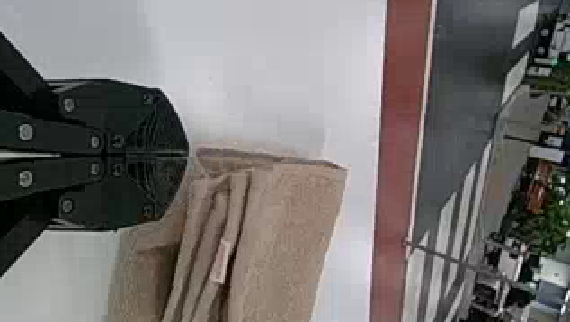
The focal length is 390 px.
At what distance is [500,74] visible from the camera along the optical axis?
5.22 meters

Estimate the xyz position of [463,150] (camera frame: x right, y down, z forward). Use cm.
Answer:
(212.8, -12.9, 448.6)

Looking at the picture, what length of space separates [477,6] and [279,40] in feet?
13.03

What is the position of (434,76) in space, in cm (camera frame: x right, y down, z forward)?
(122.1, -69.2, 307.9)

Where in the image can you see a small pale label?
(222, 261)

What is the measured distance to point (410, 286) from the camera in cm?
410.8

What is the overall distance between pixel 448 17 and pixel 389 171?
1.36 metres

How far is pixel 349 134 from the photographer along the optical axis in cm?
46.3

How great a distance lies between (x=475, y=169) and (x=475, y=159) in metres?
0.24

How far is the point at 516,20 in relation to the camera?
208.40 inches

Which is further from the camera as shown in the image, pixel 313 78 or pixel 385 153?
pixel 385 153

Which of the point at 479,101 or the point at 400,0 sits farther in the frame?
the point at 479,101

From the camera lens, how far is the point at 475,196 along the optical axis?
19.256ft

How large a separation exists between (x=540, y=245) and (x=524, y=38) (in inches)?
225.22

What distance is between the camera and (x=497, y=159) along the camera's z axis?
6572 mm

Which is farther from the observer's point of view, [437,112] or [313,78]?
[437,112]

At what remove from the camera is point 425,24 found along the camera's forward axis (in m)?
2.74

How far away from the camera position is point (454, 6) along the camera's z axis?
307.3cm
